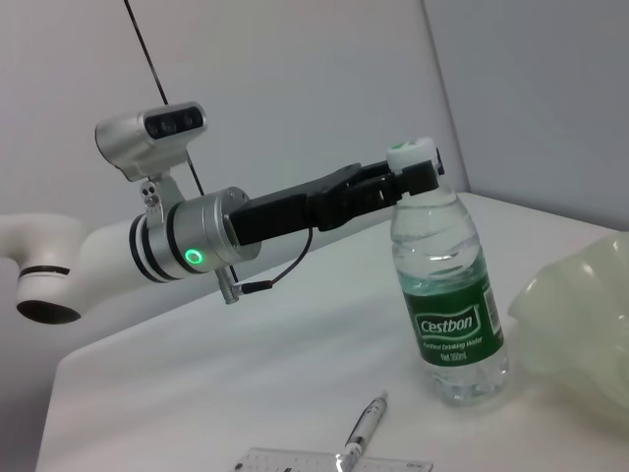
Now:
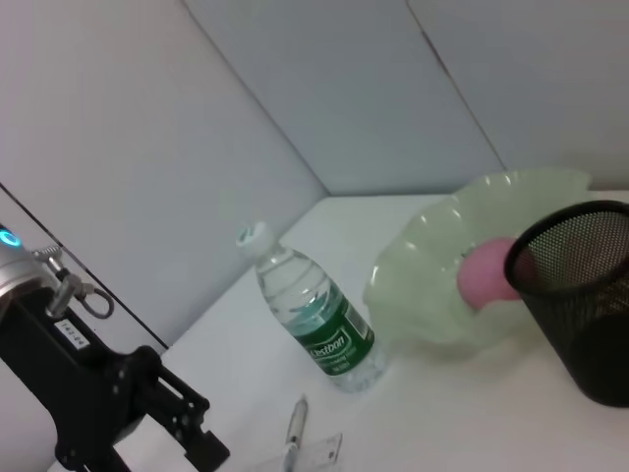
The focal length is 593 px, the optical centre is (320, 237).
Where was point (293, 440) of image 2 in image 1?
[358, 440]
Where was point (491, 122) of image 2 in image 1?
out of view
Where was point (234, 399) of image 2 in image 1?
[297, 362]
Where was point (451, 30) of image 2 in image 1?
out of view
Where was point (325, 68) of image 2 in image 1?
[546, 35]
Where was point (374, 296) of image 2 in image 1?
[524, 312]
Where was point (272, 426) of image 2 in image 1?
[335, 411]
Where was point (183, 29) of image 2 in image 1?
out of view
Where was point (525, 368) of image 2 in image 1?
out of view
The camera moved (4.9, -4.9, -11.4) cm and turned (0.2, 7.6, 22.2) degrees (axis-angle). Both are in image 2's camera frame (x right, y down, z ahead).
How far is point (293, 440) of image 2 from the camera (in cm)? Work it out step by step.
Match in image 1: (358, 440)
Lens distortion: small
Corrected for the turn = (358, 440) rotated by (-0.2, -7.6, -22.2) degrees = (355, 426)
Shift in x = 355 - 293 = 62 px
Pixels from centre = 355 - 320 = 35 px
Depth = (focal length · move right - pixels from centre · move ahead) / shift = (593 · 4.9 - 35 · (-11.4)) / 62 = (2905.7 - (-399)) / 62 = 3304.7 / 62 = 53.3 cm
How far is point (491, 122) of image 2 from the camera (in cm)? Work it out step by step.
Match in image 1: out of view, so can't triangulate
Depth by eye ≈ 61.5 cm
